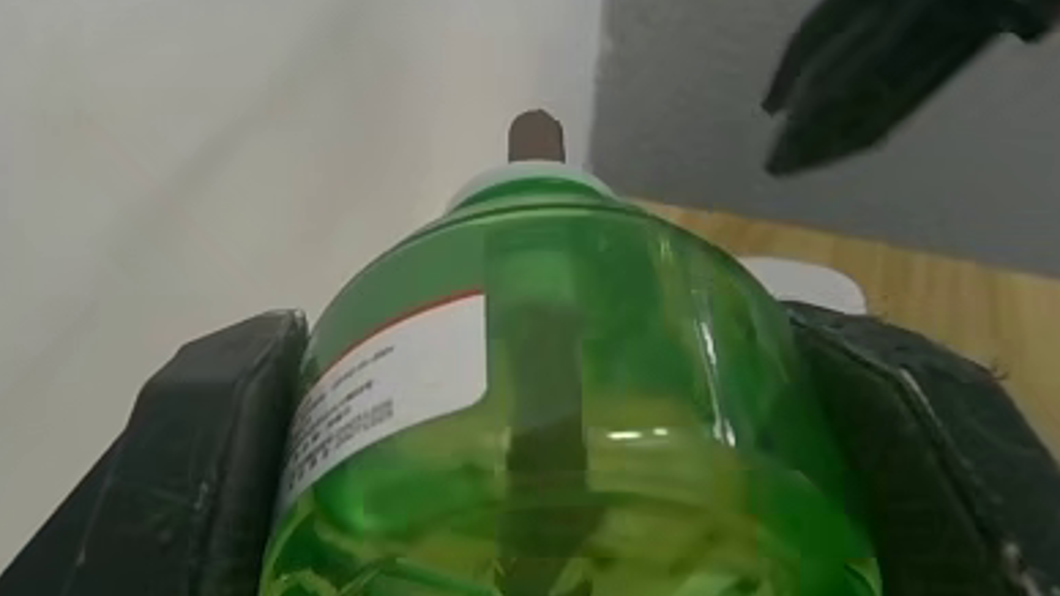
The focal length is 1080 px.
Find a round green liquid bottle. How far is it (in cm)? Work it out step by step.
Position in the image: (569, 567)
Edge pixels: (293, 437), (871, 554)
Size in pixels = sqrt((871 - 293)^2 + (554 - 437)^2) = 590 px
Actual size: about 4.0 cm
Depth = focal length * actual size / size in pixels = 1080 * 4.0 / 590 = 7.3 cm
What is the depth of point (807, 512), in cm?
6.8
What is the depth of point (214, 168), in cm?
33.6
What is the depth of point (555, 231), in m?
0.082
